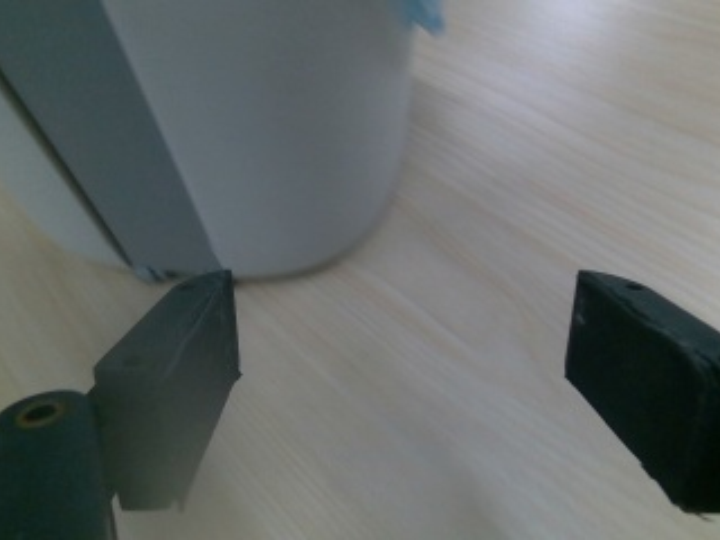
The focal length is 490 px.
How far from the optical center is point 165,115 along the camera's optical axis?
0.441ft

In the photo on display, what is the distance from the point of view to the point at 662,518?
0.14m

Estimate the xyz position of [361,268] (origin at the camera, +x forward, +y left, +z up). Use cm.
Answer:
(20.2, 0.0, 0.0)

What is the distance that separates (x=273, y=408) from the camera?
0.17m

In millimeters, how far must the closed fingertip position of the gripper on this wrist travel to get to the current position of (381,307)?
79

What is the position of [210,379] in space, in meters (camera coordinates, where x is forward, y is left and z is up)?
(0.086, 0.026, -0.019)

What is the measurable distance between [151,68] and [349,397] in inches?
4.59

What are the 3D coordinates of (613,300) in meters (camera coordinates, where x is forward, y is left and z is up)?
(0.087, -0.045, -0.005)

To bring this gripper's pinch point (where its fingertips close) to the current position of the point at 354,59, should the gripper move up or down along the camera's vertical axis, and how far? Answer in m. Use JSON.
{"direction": "up", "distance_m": 0.069}

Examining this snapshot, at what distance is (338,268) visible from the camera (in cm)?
20.2

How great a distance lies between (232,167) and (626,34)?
284 millimetres

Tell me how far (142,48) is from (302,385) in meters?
0.11

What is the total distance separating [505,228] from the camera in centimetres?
21.2

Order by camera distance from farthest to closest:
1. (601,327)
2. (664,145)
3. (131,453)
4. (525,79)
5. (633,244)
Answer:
1. (525,79)
2. (664,145)
3. (633,244)
4. (601,327)
5. (131,453)

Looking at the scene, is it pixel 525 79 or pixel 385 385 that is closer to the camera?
pixel 385 385

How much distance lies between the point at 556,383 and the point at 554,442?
2.1 cm

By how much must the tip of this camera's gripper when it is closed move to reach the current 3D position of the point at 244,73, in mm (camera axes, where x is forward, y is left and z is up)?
(14, 39, 58)

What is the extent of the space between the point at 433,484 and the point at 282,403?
0.184ft

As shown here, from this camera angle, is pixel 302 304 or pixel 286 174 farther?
pixel 302 304

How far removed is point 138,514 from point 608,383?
0.440 feet

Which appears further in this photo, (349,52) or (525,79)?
(525,79)

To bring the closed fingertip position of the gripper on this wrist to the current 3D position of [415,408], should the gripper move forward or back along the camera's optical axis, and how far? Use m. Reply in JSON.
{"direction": "forward", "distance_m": 0.054}

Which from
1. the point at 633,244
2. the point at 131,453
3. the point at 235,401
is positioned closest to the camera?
the point at 131,453

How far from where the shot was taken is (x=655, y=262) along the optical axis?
0.20 metres

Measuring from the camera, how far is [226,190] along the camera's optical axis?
15.9 cm

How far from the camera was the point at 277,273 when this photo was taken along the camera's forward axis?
0.20 metres

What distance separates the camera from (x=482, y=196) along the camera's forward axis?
0.22 meters
